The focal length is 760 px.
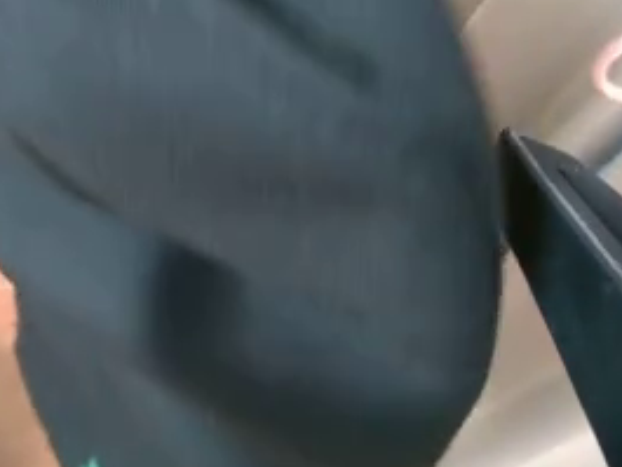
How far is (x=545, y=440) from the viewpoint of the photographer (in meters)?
0.913

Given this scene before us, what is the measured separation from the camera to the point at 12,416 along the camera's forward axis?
3.479ft

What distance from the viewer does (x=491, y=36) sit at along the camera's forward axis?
0.888 m

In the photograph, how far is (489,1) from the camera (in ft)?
2.882

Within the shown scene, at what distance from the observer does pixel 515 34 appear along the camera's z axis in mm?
866

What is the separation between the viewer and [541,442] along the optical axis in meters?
0.922

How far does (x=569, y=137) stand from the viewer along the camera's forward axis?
0.803 meters

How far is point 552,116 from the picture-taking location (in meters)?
0.854
